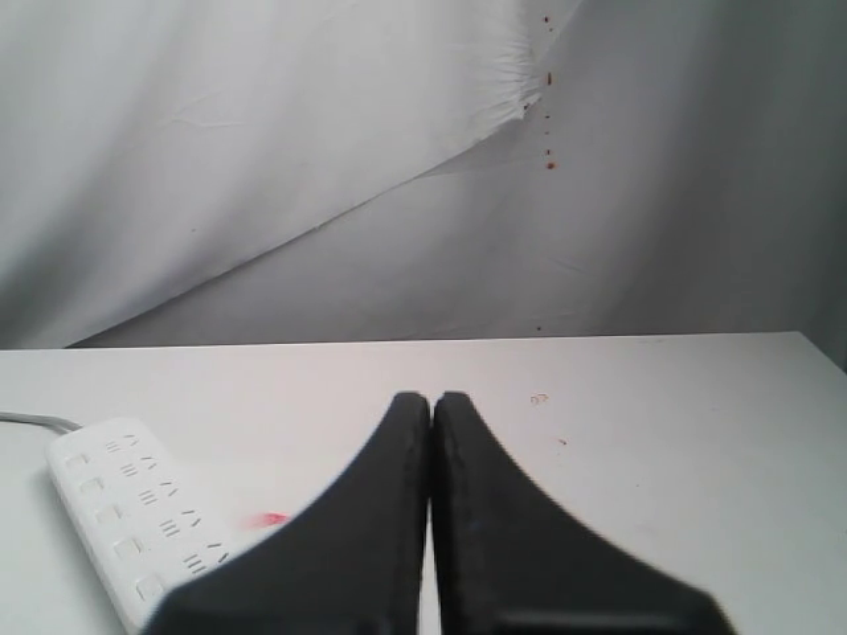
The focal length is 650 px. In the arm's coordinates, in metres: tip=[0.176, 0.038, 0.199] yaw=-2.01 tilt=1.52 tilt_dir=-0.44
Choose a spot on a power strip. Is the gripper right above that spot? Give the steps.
Power strip: at (126, 509)
Spot straight below the gripper: below the image
Offset right in the image ≈ -0.203 m
Offset up in the image ≈ 0.243 m
Image right, in the arm's axes = (cos(yaw), sin(yaw)) = (cos(-2.01), sin(-2.01)) = (-0.425, -0.905)
Image up, in the arm's axes = (-sin(yaw), cos(yaw)) = (0.905, -0.425)
Move = offset right × image right + offset up × image up = -0.203 × (-0.425, -0.905) + 0.243 × (0.905, -0.425) = (0.306, 0.080) m
New position = tip + move = (0.176, 0.038) + (0.306, 0.080) = (0.482, 0.118) m
Distance to move = √(0.306² + 0.080²) = 0.316 m
Lined up (within 0.02 m)? 0.316 ≥ 0.02, so no
